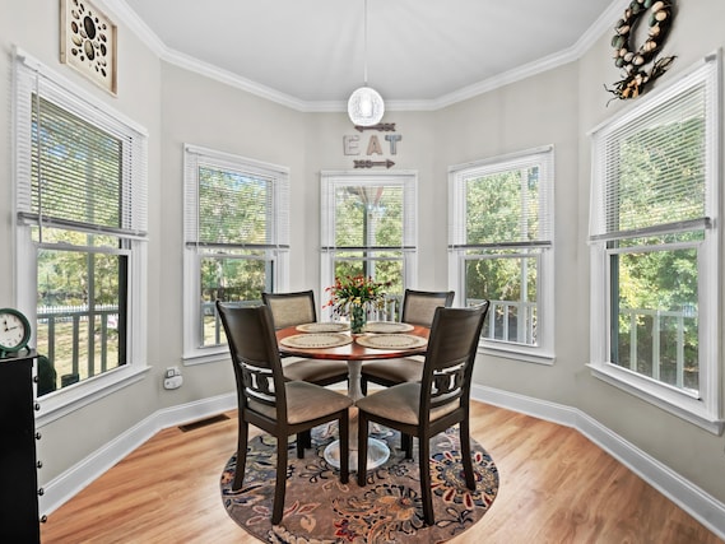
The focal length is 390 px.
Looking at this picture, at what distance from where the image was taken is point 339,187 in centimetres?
363

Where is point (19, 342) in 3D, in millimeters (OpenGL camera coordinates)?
(-1406, -288, -1627)

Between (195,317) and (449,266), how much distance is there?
84.8 inches

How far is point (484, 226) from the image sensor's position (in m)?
3.30

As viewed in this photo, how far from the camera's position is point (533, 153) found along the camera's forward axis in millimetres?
2953

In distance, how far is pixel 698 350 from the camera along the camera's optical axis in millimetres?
1831

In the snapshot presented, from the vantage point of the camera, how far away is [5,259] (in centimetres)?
171

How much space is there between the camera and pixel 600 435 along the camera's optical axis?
8.12 ft

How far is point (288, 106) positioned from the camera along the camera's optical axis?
353 cm

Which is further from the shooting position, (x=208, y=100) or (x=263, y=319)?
(x=208, y=100)

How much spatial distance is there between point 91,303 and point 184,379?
3.02 ft

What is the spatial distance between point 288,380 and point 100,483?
110 cm

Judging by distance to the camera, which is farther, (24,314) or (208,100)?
(208,100)

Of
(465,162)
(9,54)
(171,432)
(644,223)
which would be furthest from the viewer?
(465,162)

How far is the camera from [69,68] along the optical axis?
2027 mm

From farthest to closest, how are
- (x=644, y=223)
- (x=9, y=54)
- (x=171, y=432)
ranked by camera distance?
(x=171, y=432), (x=644, y=223), (x=9, y=54)

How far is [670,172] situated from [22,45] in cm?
320

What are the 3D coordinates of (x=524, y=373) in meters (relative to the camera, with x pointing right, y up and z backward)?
(1.31, -0.82, -3.07)

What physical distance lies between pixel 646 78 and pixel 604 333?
5.03 feet

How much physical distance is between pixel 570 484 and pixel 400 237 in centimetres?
227

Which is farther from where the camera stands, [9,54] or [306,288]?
[306,288]

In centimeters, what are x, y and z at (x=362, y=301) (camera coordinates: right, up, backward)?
(0, -18, -241)

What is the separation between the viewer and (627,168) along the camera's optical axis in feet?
7.58
